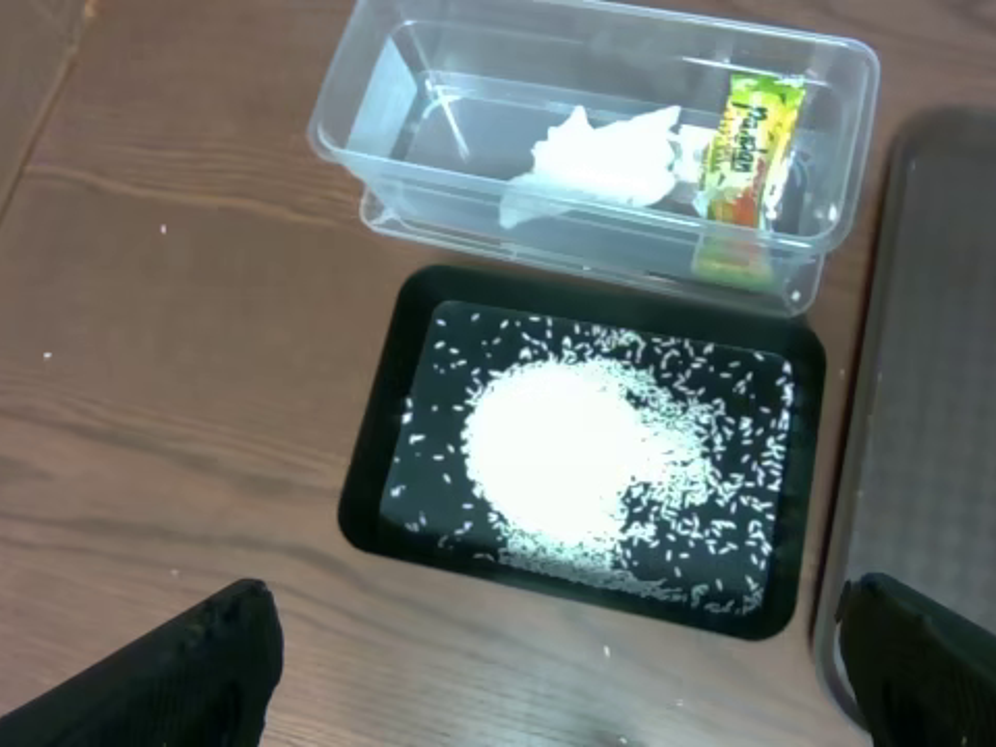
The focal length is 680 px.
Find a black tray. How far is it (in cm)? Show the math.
Location: (579, 301)
Edge pixels: (371, 395), (810, 489)
Size in pixels = √((810 - 371)² + (489 - 395)²) = 449 px
Actual size ≈ 28.0 cm
Depth = focal length × actual size / size in pixels = 680 × 28.0 / 449 = 42.4 cm
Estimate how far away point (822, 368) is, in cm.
41.0
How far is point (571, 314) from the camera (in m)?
0.454
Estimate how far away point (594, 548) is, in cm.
41.6
